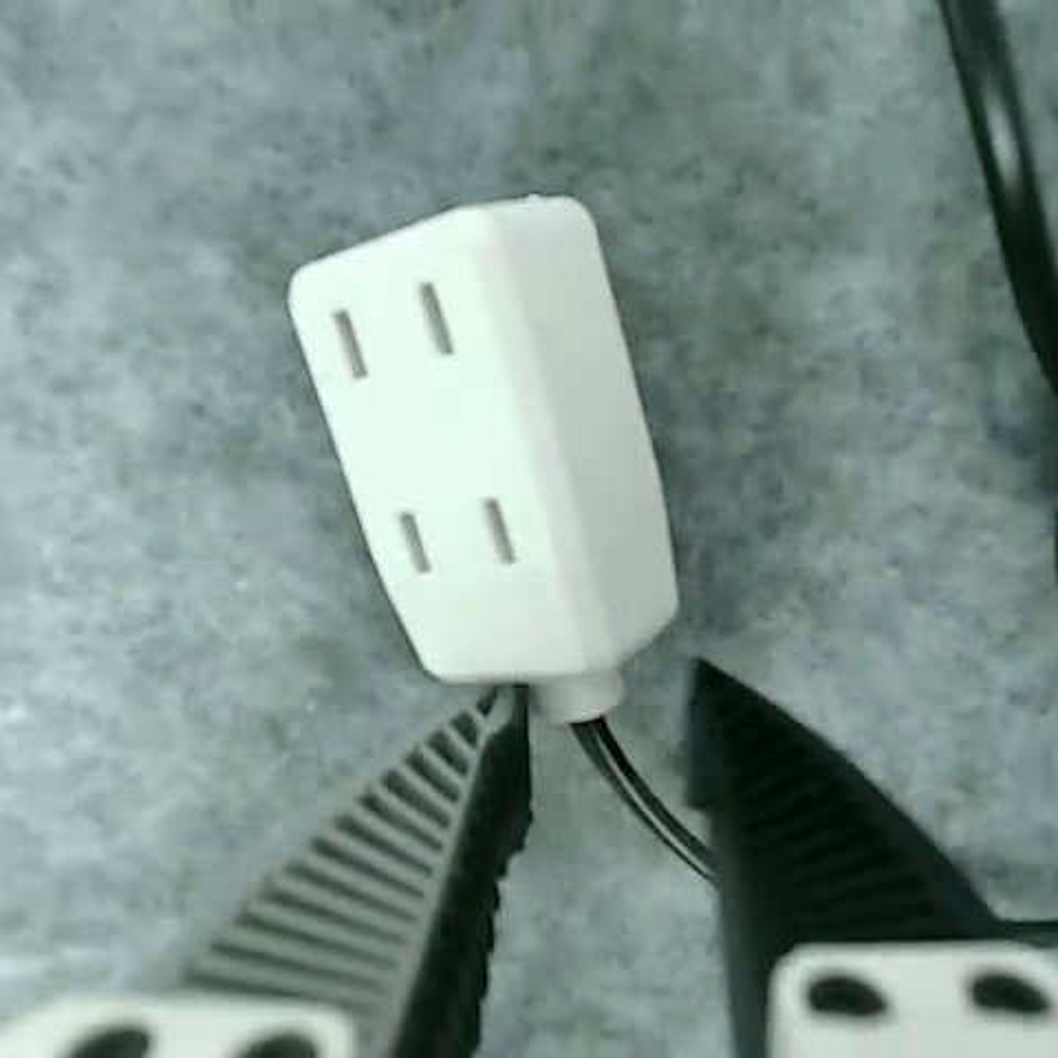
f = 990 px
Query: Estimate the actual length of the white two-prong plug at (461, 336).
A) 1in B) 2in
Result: B
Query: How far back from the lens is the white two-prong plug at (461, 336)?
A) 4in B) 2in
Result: A
